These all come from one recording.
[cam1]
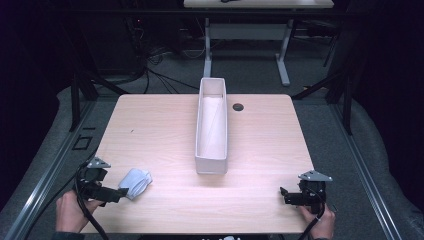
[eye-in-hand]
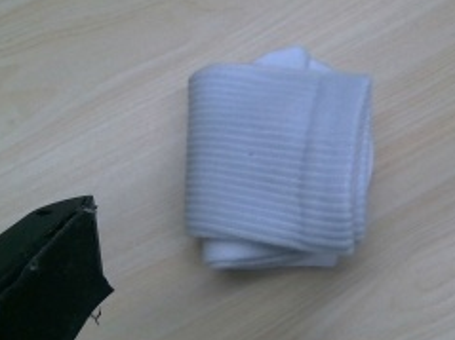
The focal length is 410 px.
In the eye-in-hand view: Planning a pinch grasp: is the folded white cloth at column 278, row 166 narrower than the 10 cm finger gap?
yes

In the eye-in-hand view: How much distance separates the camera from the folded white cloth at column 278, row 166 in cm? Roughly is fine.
16 cm

